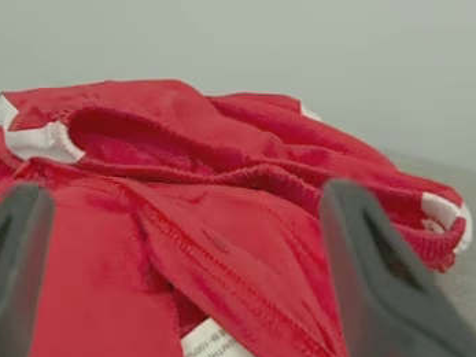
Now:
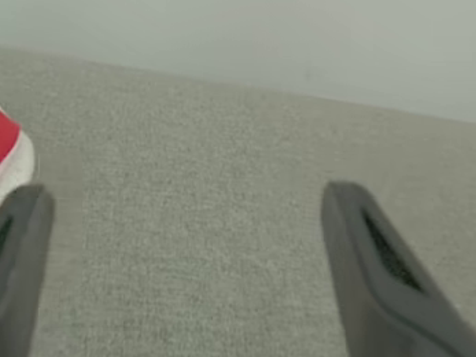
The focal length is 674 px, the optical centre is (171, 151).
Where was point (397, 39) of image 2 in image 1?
out of view
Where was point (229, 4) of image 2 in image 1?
out of view
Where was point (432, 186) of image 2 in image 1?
out of view
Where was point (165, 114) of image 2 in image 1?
out of view
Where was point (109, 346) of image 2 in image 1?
out of view
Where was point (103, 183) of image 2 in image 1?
out of view
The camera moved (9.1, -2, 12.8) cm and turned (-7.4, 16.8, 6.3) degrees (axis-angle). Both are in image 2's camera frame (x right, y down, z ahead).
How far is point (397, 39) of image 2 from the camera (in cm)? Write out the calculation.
In image 1: out of view, so can't triangulate
Estimated depth ≈ 58.8 cm
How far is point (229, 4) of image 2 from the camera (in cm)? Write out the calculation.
In image 1: out of view, so can't triangulate
Estimated depth ≈ 56.8 cm
